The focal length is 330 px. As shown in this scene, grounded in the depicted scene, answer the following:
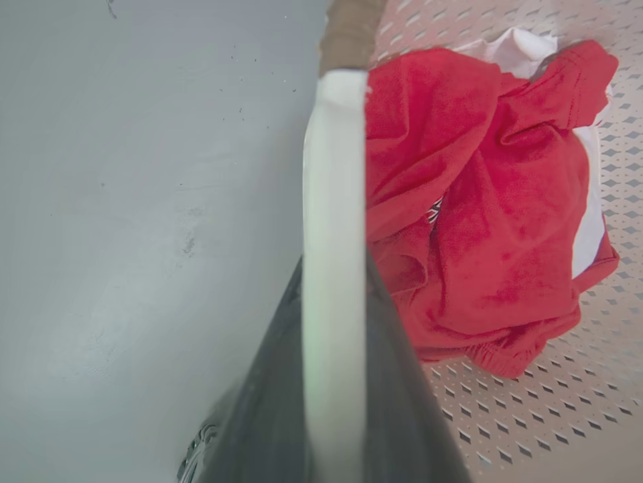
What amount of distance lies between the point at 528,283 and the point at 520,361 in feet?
0.232

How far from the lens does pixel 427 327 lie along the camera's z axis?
0.207 m

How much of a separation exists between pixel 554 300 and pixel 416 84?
0.161 m

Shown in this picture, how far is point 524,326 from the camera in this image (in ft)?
0.744

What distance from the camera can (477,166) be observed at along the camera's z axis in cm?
19.1

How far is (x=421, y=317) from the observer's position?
20.3 cm

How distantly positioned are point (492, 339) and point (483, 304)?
3.8 cm

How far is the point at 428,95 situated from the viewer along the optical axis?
18.1 cm

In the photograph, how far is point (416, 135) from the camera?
0.619 ft

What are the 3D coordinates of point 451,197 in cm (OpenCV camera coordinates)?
(8.1, -2.8, 20.1)

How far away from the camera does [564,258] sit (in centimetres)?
19.9

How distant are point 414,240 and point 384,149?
0.055 meters

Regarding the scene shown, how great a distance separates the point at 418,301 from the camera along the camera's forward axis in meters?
0.199

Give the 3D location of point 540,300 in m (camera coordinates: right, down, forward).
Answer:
(0.141, 0.038, 0.202)

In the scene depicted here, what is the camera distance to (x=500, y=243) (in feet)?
0.630

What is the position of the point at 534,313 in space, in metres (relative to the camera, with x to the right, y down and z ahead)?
(0.139, 0.047, 0.206)
